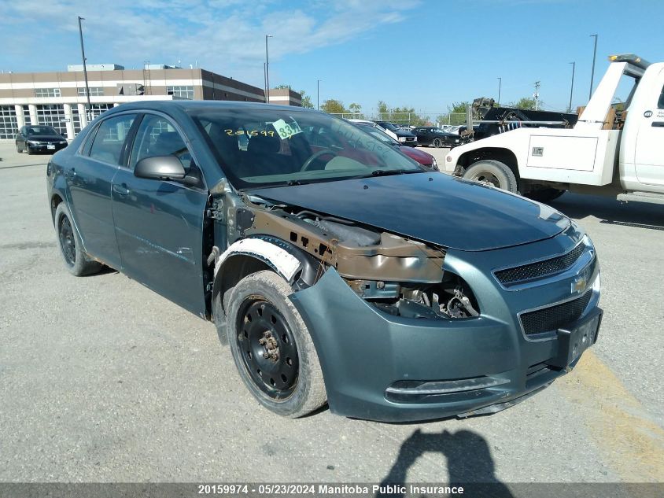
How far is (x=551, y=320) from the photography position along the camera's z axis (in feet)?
7.53

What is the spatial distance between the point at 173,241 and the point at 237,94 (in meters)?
67.0

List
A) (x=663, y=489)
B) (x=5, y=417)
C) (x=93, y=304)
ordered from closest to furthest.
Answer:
(x=663, y=489)
(x=5, y=417)
(x=93, y=304)

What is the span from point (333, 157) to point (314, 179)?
440 mm

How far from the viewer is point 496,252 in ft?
7.39

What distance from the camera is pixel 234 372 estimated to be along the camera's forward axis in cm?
317

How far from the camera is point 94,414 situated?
108 inches

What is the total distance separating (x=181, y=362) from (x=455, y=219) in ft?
6.68

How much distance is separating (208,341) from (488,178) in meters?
6.21

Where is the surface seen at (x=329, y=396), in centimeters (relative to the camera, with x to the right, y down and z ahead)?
(-1, 69, 230)

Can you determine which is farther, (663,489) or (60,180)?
(60,180)

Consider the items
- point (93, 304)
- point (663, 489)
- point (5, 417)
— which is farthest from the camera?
point (93, 304)

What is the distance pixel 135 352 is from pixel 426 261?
2282 mm

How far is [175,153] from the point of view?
3.32 metres

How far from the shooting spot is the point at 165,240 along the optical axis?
3294 mm

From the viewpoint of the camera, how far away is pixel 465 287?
225 centimetres

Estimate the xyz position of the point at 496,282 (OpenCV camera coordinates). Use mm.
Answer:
(716, 147, 2145)

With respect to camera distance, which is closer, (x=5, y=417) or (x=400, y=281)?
(x=400, y=281)

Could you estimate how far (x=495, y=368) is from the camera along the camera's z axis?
7.06ft

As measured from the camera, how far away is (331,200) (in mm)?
2729

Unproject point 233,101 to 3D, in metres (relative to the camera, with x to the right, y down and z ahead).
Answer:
(-0.80, -1.20, 4.01)

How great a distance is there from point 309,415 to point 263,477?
0.45m
